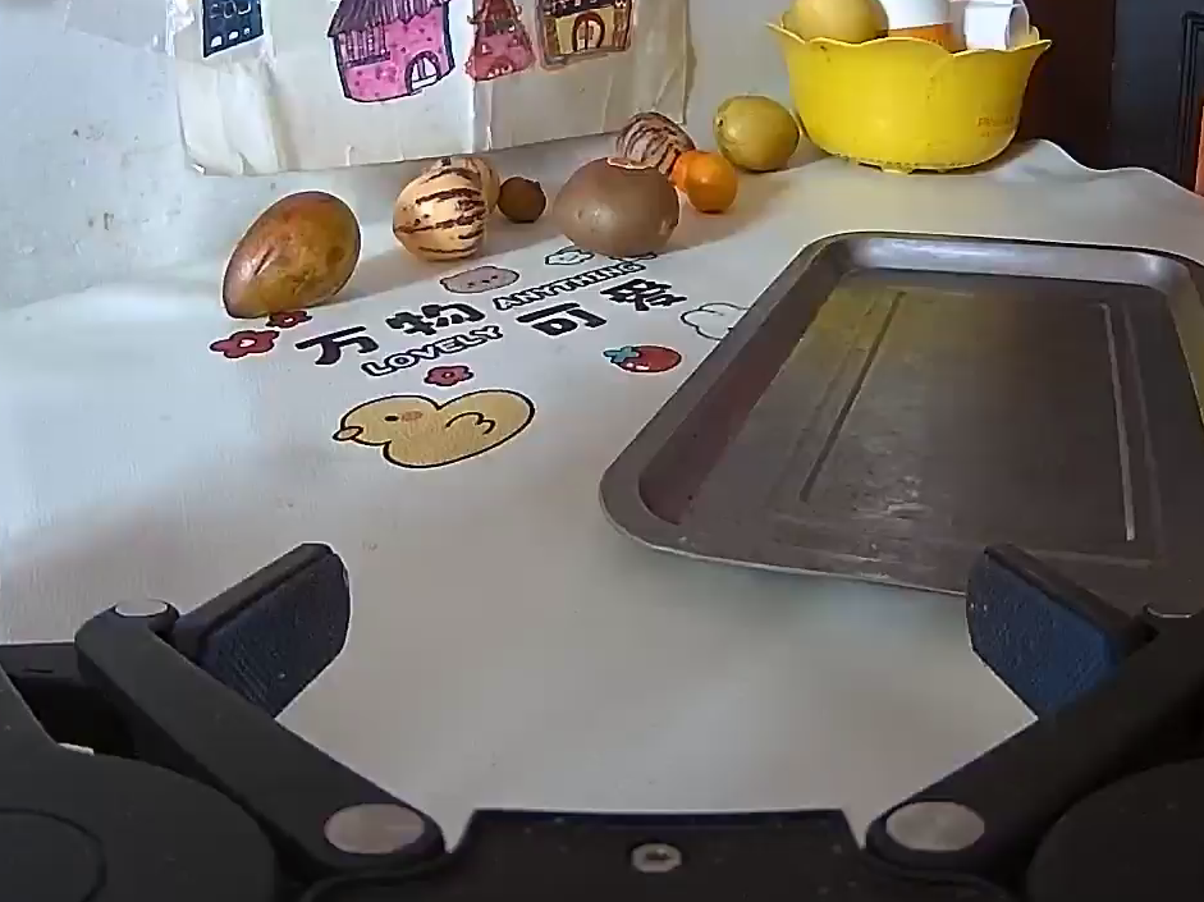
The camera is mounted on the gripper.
Operator: Measure the width of one of the fruits from the image.
Robot: 49 millimetres
Operator: I need to know which is nearer the camera, the fruits or the tray.
Robot: The tray
Operator: Please estimate how far the counter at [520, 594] lies from the tray at [965, 415].
Robot: 173 millimetres
